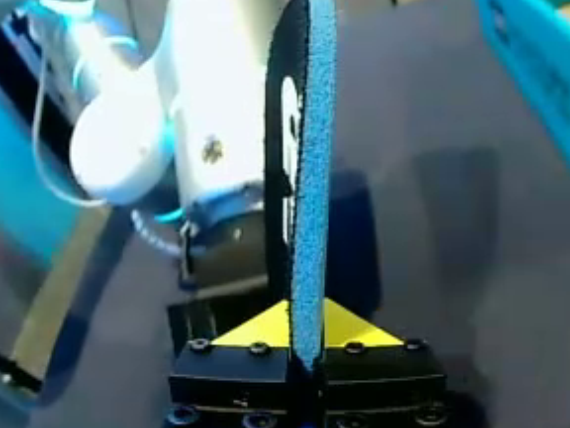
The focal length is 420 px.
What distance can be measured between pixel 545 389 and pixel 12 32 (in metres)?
3.051

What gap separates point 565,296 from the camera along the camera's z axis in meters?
0.251

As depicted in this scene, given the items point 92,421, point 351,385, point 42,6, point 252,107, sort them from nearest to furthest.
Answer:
point 351,385
point 252,107
point 92,421
point 42,6

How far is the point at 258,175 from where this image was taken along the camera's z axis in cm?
23.7

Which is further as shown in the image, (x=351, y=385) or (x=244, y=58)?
(x=244, y=58)

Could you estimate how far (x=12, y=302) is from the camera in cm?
202.3

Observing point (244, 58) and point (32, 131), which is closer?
point (244, 58)

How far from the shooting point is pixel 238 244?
239mm

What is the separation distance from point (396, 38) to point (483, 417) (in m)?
0.563

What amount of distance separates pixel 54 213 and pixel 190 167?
2613 mm

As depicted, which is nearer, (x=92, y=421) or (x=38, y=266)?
(x=92, y=421)

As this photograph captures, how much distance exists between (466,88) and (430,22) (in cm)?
21.2

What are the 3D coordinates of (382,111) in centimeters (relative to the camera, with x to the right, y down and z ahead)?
(12.2, -12.5, 49.7)

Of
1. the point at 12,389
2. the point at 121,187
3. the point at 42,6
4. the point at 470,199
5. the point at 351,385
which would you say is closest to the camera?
the point at 351,385

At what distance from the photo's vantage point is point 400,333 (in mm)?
307

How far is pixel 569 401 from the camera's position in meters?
0.206

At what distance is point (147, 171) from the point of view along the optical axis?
0.312 metres

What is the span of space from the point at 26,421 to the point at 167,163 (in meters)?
0.769

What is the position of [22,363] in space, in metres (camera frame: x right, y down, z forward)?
(-1.401, 0.858, 1.824)

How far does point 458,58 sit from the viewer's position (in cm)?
49.5

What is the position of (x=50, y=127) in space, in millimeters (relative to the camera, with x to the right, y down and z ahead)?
(-1584, -517, 2440)

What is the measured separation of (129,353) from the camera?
0.429 m

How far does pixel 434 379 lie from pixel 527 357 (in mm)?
221
